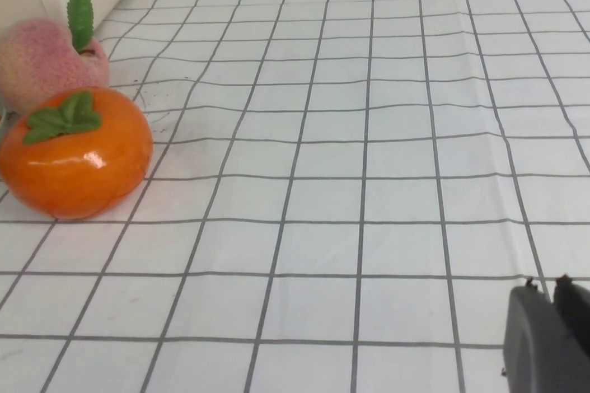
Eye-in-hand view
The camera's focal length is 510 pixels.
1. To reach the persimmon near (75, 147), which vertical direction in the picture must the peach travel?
down
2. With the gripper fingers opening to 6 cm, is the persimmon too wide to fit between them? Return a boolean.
true
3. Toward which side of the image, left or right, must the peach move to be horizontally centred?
right
